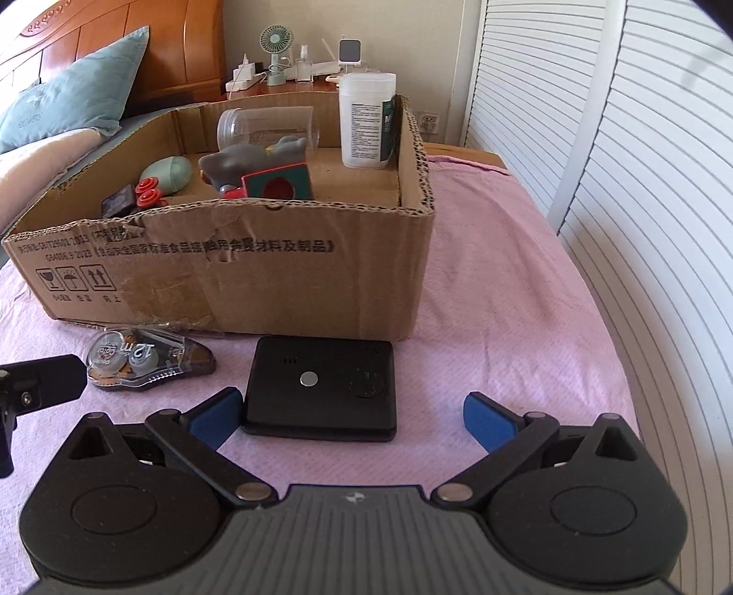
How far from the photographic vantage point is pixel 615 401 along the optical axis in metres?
0.14

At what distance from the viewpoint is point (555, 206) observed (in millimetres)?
508

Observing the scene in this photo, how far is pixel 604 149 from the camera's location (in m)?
0.36

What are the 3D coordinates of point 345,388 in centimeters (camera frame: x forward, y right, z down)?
(14.9, -0.4, 3.3)

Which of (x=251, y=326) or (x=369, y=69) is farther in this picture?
(x=369, y=69)

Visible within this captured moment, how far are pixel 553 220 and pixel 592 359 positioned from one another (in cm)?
46.1

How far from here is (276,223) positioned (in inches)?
4.64

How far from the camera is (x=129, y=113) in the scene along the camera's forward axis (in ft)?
2.76

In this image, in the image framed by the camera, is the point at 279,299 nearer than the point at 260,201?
No

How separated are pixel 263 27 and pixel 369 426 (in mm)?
1275

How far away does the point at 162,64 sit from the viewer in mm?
749

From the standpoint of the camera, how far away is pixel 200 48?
0.73 meters

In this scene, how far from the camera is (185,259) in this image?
0.431ft

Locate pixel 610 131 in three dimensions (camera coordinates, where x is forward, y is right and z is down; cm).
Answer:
(33.2, 36.4, -26.2)

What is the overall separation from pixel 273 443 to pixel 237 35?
128.2 centimetres

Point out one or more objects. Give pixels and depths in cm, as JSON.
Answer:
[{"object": "box", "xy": [257, 270], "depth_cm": 13.6}]

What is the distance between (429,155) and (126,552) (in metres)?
0.39
